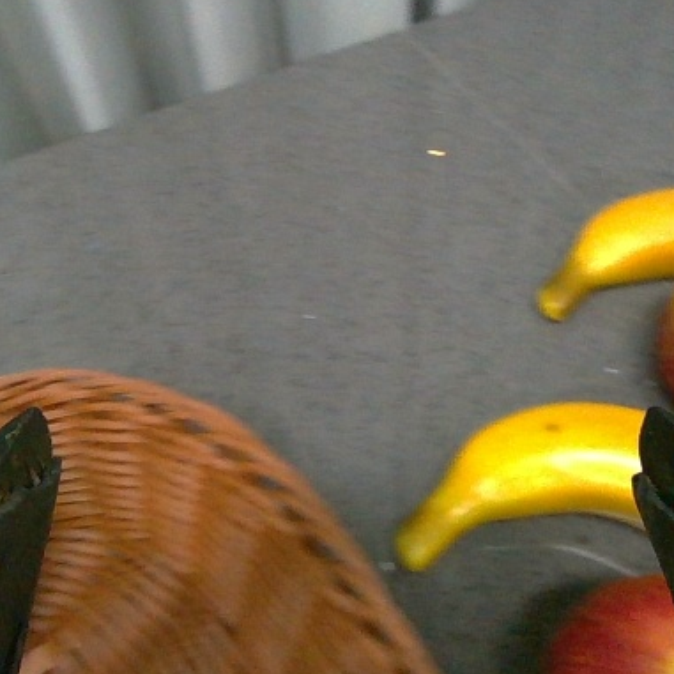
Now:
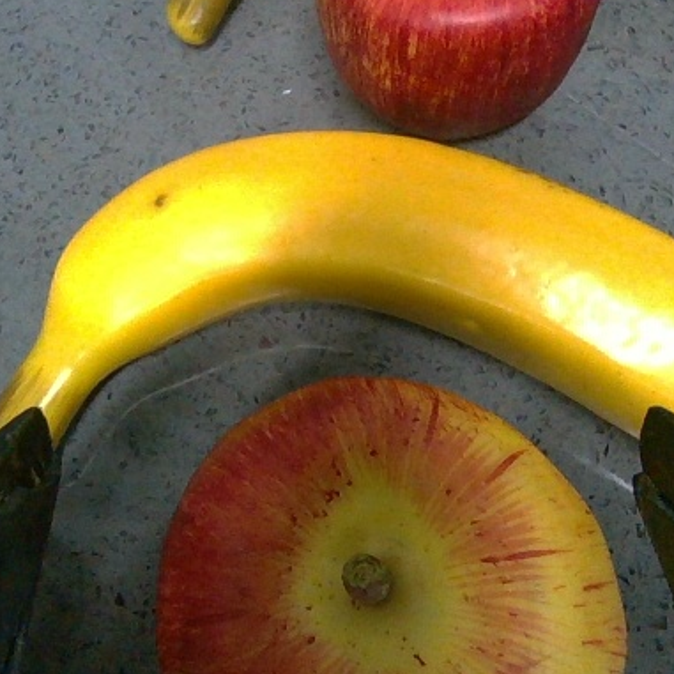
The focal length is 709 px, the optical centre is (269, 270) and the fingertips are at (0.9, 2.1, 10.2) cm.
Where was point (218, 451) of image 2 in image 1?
[611, 592]
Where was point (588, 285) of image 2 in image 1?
out of view
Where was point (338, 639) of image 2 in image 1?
out of view
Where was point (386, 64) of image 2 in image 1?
out of view
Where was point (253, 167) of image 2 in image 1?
[621, 426]
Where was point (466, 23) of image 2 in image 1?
out of view
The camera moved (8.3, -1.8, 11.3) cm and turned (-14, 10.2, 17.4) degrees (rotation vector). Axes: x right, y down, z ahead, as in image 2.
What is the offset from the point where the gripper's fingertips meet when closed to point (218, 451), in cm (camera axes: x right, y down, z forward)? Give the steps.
Same point in image 1: (611, 592)
Lens distortion: small
With the camera's turn undone = (611, 592) rotated by (14, -10.2, -17.4) degrees = (498, 306)
Parallax in x = 498 - 218 = 280 px
Pixels from centre = 498 - 269 = 229 px
Depth = (focal length × move right - pixels from centre × move ahead) / parallax = (709 × 8.3 - 229 × 11.3) / 280 = (5884.7 - 2587.7) / 280 = 3297 / 280 = 11.8 cm
Right of the camera = (x - centre x) × depth / focal length = (218 - 269) × 11.8 / 709 = -0.8 cm
Down from the camera = (y - centre y) × depth / focal length = (451 - 270) × 11.8 / 709 = 3.0 cm
From the fingertips = (right, down, depth) - fingertips = (-0.8, 3.0, 11.8) - (0.9, 2.1, 10.2) = (-1.7, 0.9, 1.6) cm
Is that point where the fingertips would close? maybe
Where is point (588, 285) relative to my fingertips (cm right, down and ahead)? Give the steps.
Same point in image 1: out of view, so can't triangulate
Depth ≈ 13.8 cm
Right of the camera = (x - centre x) × depth / focal length = (588 - 269) × 13.8 / 709 = 6.2 cm
Down from the camera = (y - centre y) × depth / focal length = (285 - 270) × 13.8 / 709 = 0.3 cm
From the fingertips = (right, down, depth) - fingertips = (6.2, 0.3, 13.8) - (0.9, 2.1, 10.2) = (5.3, -1.8, 3.6) cm
Is that point where the fingertips would close? no
